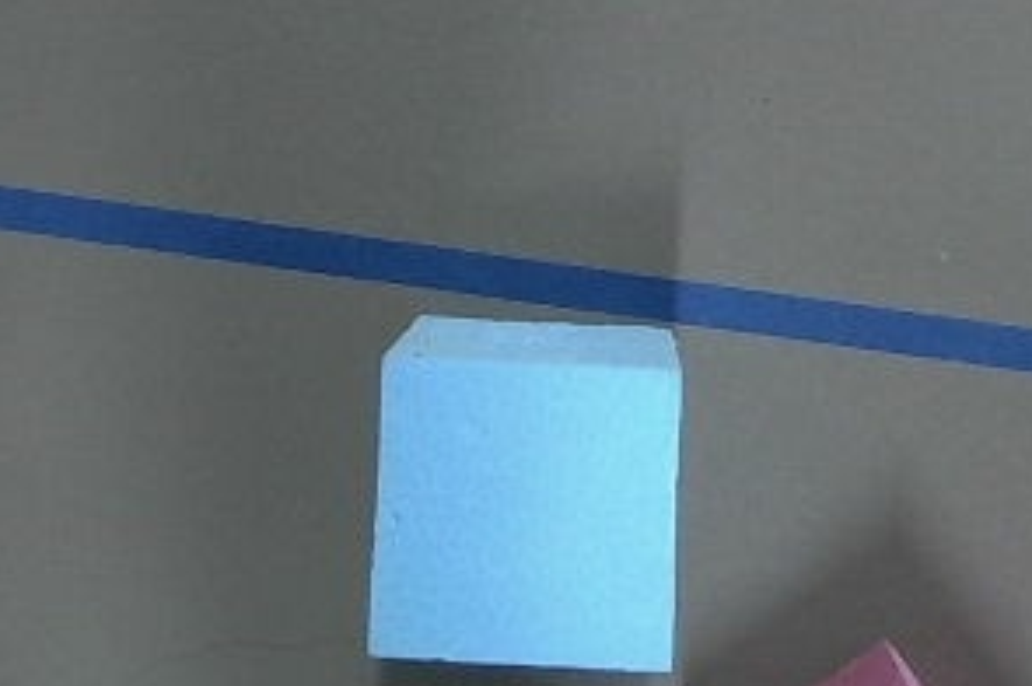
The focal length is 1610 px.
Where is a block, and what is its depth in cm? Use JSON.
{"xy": [529, 435], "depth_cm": 27.9}
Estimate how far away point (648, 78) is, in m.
0.372
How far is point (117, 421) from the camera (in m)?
0.378
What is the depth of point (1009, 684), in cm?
37.5
